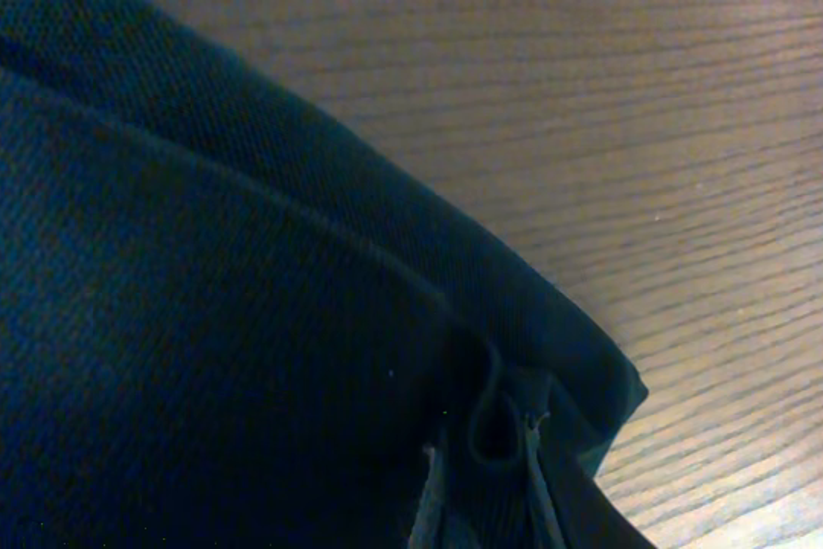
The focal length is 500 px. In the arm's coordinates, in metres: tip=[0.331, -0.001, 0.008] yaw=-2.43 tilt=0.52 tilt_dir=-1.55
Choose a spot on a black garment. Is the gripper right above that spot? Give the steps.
Black garment: at (267, 319)
Going straight down, the gripper lands at: (472, 448)
Error right in the image: about -0.037 m
Error up in the image: about 0.026 m
Image right, in the arm's axes = (cos(yaw), sin(yaw)) = (cos(-2.43), sin(-2.43)) = (-0.757, -0.653)
Image up, in the arm's axes = (-sin(yaw), cos(yaw)) = (0.653, -0.757)
Move = error right * image right + error up * image up = -0.037 * (-0.757, -0.653) + 0.026 * (0.653, -0.757) = (0.045, 0.004) m
New position = tip + move = (0.331, -0.001) + (0.045, 0.004) = (0.376, 0.003) m
Length of the move = sqrt(0.045^2 + 0.004^2) = 0.045 m
Lined up (within 0.02 m)? 0.045 >= 0.02, so no
